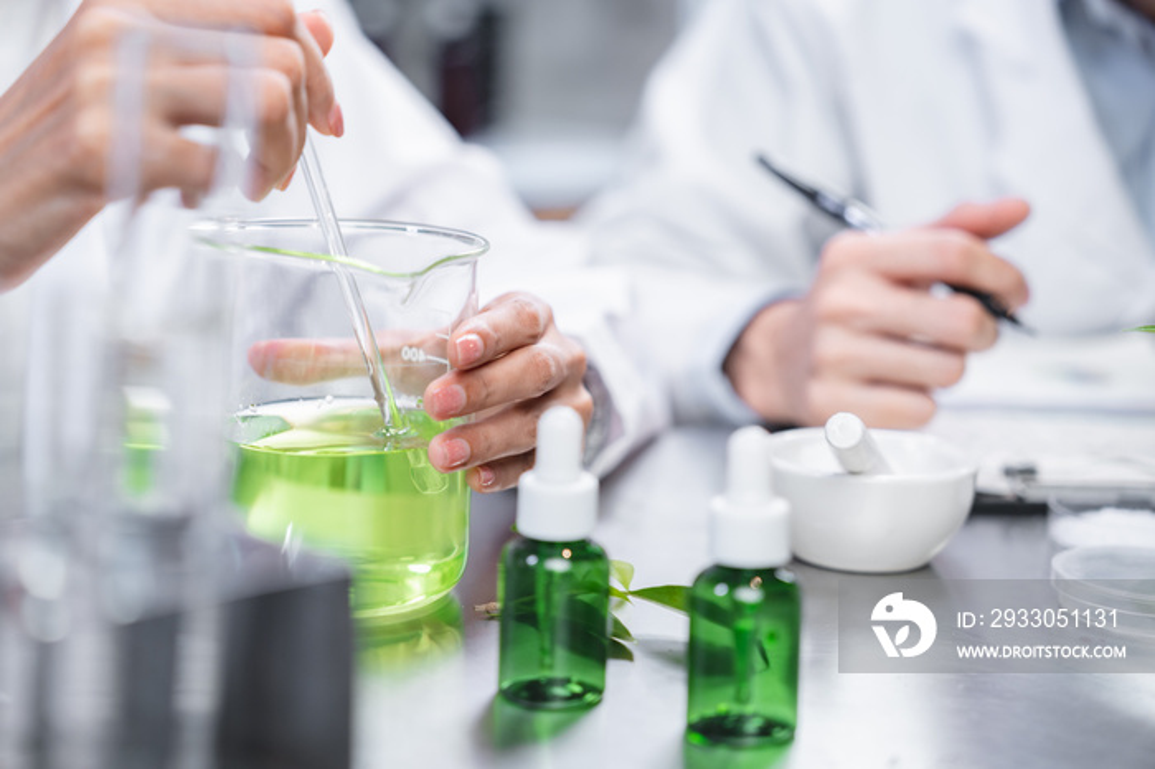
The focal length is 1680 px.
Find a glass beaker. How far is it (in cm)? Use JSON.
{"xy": [334, 405], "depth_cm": 52.0}
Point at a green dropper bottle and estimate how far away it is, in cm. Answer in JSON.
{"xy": [746, 613], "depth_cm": 44.7}
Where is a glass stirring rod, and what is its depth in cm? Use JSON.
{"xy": [363, 327], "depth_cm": 51.2}
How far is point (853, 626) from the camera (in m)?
0.547
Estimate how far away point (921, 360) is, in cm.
76.4
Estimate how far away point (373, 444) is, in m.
0.508
